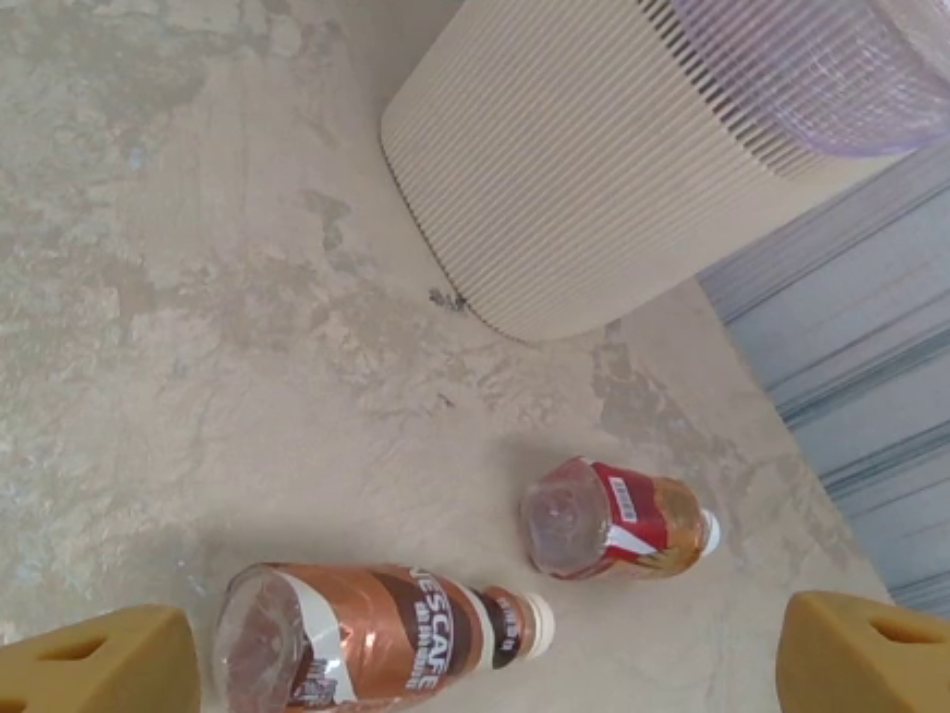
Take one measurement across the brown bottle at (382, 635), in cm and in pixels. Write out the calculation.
True span ≈ 5.2 cm
Edges: (382, 565), (382, 709)
Span in the image = 709 - 565 = 144 px
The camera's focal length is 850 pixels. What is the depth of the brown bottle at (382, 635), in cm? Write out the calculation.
Distance from the camera = focal length × true span / span in the image = 850 × 5.2 / 144 = 30.7 cm
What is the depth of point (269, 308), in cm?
43.4
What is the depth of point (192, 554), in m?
0.34
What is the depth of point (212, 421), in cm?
38.0
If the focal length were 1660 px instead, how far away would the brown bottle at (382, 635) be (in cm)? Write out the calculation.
Distance from the camera = focal length × true span / span in the image = 1660 × 5.2 / 144 = 59.9 cm
